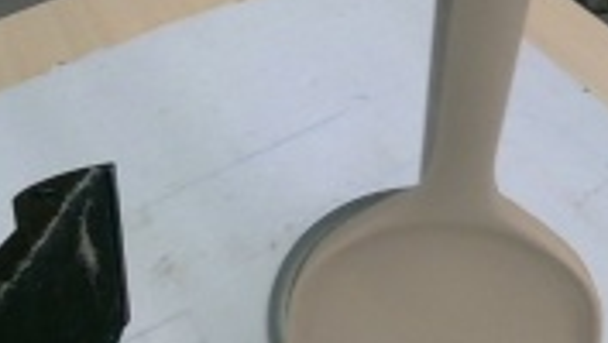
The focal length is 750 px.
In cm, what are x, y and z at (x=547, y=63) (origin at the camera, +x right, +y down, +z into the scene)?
(14.9, -6.6, 45.7)

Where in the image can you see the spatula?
(451, 320)

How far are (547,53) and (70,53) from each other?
320mm

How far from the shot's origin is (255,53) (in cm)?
48.0

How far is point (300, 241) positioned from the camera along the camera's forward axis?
0.380 meters

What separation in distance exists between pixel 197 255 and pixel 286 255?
0.150 feet

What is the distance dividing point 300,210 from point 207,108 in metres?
0.098

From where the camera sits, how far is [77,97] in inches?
18.22

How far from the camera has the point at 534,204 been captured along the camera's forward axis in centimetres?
38.9

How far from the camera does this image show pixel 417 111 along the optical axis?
0.439m

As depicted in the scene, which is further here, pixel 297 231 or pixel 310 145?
pixel 310 145

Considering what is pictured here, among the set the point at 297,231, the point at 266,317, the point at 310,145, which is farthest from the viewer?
the point at 310,145

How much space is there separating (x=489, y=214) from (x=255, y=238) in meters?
0.227

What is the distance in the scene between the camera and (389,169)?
41.1cm

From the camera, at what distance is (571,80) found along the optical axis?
44.7 centimetres

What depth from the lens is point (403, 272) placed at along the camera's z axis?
0.183 metres

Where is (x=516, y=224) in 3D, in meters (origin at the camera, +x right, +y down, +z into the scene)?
(0.049, 0.012, 0.172)
